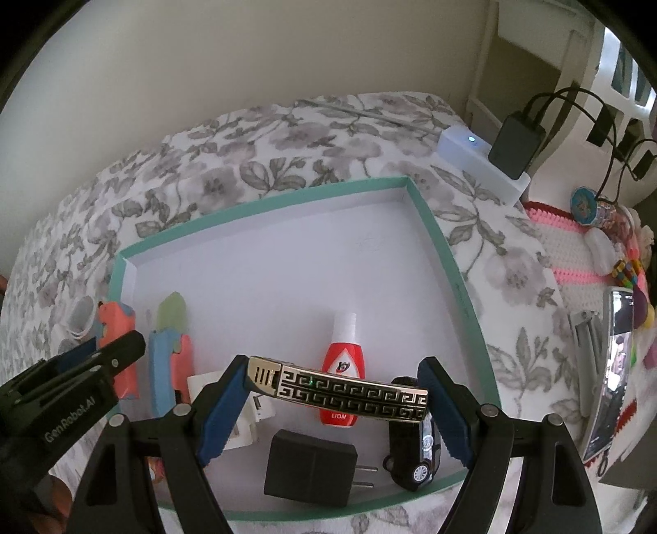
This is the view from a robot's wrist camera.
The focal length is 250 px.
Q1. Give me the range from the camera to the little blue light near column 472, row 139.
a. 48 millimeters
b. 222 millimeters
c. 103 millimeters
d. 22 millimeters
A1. b

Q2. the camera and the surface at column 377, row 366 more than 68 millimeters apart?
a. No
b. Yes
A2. b

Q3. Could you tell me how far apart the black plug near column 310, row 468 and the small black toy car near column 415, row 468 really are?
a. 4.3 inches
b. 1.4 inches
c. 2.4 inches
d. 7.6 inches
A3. c

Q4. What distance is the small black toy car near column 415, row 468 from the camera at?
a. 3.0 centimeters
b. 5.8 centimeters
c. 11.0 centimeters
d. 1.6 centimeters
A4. c

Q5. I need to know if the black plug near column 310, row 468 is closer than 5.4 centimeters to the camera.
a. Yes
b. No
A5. b

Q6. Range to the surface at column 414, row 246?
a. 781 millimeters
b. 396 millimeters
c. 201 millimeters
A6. c

